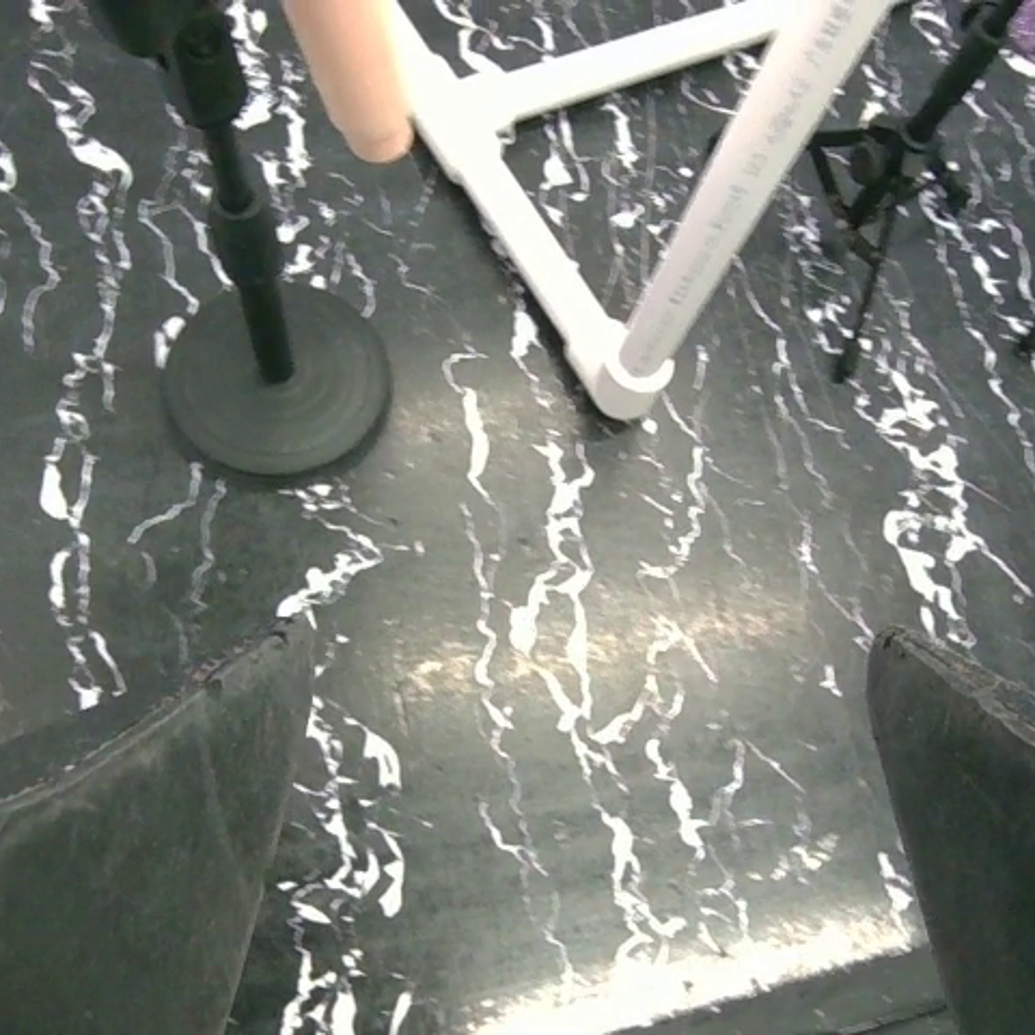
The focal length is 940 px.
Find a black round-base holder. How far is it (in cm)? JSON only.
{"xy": [279, 432], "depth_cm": 44.5}
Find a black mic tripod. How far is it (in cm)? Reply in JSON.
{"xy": [882, 145], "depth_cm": 48.8}
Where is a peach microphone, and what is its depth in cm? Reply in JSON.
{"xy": [374, 98], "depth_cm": 32.2}
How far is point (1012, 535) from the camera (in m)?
0.53
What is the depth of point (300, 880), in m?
0.40
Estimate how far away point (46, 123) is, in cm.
48.5
